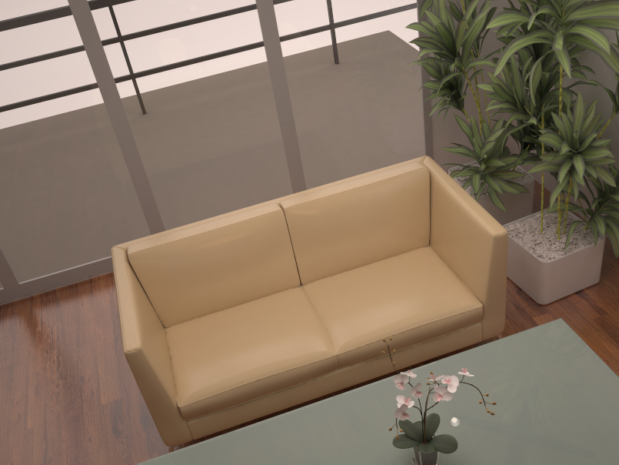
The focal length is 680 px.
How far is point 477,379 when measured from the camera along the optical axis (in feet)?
8.80

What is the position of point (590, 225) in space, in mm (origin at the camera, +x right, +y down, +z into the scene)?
(1587, -37, 3821)

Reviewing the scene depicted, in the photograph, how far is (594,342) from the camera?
349cm

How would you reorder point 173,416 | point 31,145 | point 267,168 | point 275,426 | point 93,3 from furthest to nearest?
point 267,168
point 31,145
point 93,3
point 173,416
point 275,426

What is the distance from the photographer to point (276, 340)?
10.7 feet

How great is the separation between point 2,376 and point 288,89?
2.47 m

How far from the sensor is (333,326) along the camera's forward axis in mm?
3294

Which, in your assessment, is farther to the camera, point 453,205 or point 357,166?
point 357,166

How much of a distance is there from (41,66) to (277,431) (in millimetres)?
2560

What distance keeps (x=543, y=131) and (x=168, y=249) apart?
1.90 meters

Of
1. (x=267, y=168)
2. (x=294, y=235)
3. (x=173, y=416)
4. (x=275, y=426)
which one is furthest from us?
(x=267, y=168)

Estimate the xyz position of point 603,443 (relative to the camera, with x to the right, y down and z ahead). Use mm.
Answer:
(1041, 747, 2345)

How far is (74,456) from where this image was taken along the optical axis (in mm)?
3392

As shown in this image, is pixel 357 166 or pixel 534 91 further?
pixel 357 166

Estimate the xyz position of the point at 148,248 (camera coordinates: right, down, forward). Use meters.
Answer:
(-0.79, 0.08, 3.34)

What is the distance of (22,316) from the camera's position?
445 centimetres

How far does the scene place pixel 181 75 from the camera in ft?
13.7

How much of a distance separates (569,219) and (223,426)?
90.2 inches

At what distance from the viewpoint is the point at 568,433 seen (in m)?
2.40

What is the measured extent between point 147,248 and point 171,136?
1225 mm

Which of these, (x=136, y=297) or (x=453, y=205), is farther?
(x=453, y=205)

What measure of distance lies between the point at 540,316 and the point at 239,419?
1.75 m

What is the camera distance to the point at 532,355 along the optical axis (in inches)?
108
